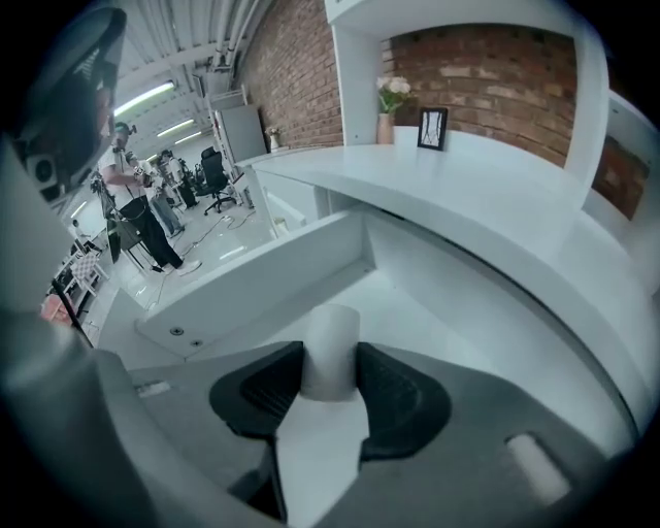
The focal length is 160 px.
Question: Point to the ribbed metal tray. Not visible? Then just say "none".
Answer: none

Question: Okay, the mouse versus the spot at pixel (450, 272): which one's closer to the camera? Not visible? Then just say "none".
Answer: none

